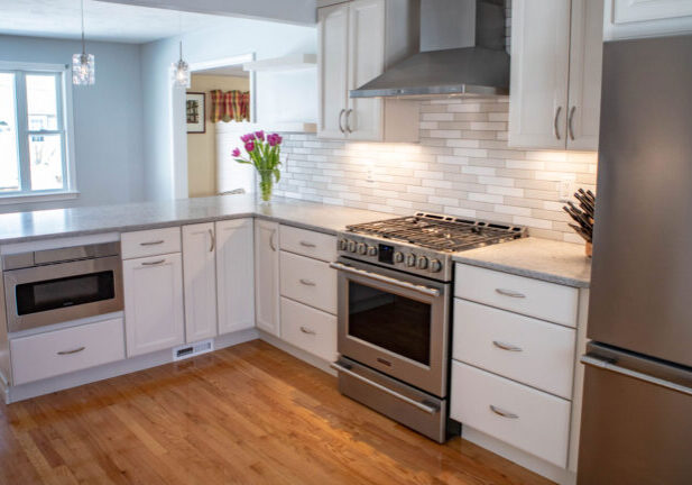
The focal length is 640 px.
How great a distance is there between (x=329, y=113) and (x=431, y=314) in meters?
1.64

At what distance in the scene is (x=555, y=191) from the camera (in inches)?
127

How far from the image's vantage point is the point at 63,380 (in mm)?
3703

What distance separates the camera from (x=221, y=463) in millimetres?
2932

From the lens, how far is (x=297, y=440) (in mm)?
3127

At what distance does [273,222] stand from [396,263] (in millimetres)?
1209

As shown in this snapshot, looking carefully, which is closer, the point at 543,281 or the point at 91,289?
the point at 543,281

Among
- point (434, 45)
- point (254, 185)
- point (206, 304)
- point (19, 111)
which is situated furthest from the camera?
point (19, 111)

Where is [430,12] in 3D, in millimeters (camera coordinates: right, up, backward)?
(454, 1238, -3471)

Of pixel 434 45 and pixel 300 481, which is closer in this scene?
pixel 300 481

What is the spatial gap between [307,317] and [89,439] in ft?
4.51

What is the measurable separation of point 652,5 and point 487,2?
4.07ft

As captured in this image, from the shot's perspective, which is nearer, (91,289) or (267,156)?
(91,289)

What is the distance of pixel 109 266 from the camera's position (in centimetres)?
370

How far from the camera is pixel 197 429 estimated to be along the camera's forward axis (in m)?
3.25

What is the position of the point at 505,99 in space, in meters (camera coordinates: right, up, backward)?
(0.84, 0.75, -3.38)

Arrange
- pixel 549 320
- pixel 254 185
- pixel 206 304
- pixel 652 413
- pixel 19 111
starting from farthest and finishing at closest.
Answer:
pixel 19 111, pixel 254 185, pixel 206 304, pixel 549 320, pixel 652 413

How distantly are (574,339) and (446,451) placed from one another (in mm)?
879

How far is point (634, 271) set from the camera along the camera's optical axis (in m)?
2.19

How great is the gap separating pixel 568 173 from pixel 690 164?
1135mm

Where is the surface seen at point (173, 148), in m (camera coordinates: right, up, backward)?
(-1.87, 1.01, -6.95)

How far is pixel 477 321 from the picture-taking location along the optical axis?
289 centimetres

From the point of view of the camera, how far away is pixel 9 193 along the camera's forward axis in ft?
23.3
